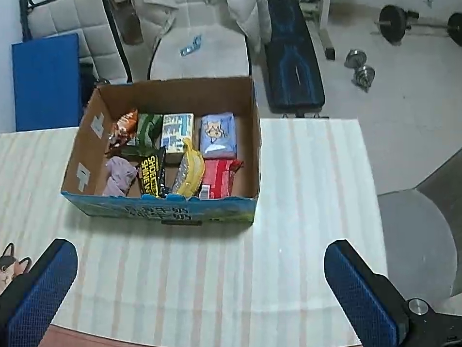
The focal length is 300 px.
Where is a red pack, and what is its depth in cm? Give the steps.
Position in the image: (219, 171)
Opposite edges: (203, 176), (232, 181)
Size in the image = sqrt((232 - 203)^2 + (181 - 176)^2) = 29 px
True size ≈ 4.8 cm
Distance from the camera = focal length * true size / size in the image = 300 * 4.8 / 29 = 49.7 cm
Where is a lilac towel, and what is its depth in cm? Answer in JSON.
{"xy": [122, 171], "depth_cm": 49.4}
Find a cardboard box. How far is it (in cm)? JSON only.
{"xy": [200, 97], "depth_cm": 54.1}
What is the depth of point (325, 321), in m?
0.363
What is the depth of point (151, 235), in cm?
47.2
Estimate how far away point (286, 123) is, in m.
0.563
